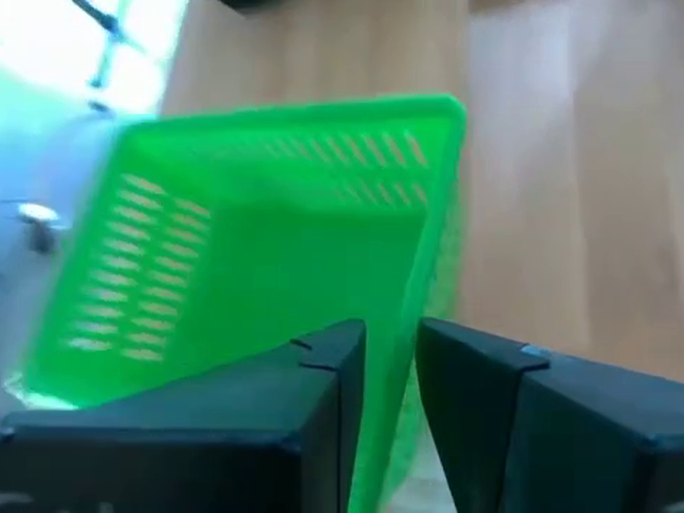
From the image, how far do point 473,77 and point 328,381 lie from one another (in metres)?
0.360

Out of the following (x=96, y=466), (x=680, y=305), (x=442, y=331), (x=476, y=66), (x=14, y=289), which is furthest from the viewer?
(x=14, y=289)

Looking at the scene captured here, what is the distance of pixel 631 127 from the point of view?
290mm

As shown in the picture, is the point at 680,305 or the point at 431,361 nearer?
the point at 431,361

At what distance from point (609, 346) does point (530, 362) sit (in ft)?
0.785

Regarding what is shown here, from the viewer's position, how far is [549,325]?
27.7cm

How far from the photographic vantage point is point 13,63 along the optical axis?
244.0 centimetres

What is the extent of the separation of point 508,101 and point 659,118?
3.86 inches

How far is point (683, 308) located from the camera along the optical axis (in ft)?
0.810

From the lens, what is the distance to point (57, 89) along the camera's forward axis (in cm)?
214.5

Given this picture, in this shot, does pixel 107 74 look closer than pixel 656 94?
No

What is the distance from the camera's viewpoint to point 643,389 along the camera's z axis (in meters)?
0.049

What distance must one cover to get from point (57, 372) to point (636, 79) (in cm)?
36.8

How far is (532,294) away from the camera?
0.944ft

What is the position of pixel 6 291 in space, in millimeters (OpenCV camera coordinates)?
(-1312, 137, 1808)

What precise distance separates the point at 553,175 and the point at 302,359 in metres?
0.290

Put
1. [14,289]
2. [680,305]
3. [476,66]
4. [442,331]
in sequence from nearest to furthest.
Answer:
[442,331] → [680,305] → [476,66] → [14,289]

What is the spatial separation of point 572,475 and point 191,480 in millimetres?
37

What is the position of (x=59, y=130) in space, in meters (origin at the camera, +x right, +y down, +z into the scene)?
(-1.234, -0.550, 2.018)

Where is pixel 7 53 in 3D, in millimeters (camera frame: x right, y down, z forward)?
(-1802, -1095, 2496)

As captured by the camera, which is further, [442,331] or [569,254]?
[569,254]

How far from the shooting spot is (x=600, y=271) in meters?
0.273

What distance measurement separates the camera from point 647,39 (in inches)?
11.90
